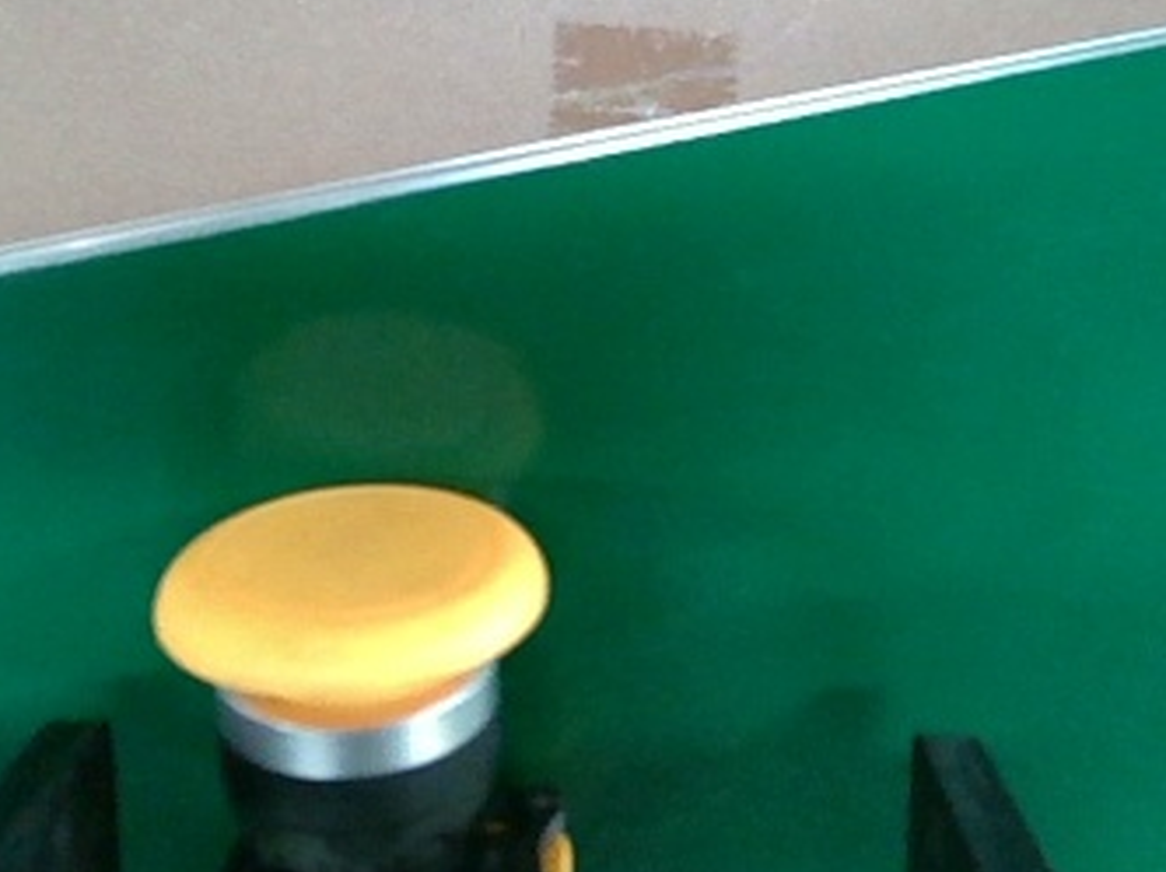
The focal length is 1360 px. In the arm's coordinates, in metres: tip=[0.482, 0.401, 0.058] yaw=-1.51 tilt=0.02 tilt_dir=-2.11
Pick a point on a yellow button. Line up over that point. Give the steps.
Yellow button: pixel (358, 688)
Where the gripper would land: (525, 765)
Gap right in the picture ≈ -0.015 m
Gap up in the picture ≈ 0.024 m
Picture right, in the arm's axes = (cos(yaw), sin(yaw)) = (cos(-1.51), sin(-1.51)) = (0.061, -0.998)
Picture up, in the arm's axes = (-sin(yaw), cos(yaw)) = (0.998, 0.061)
Move = gap right × picture right + gap up × picture up = -0.015 × (0.061, -0.998) + 0.024 × (0.998, 0.061) = (0.023, 0.016) m
Target = tip + move = (0.482, 0.401) + (0.023, 0.016) = (0.505, 0.417) m
Distance to move = √(0.023² + 0.016²) = 0.028 m
Lined up already (within 0.02 m)? 0.028 ≥ 0.02, so no
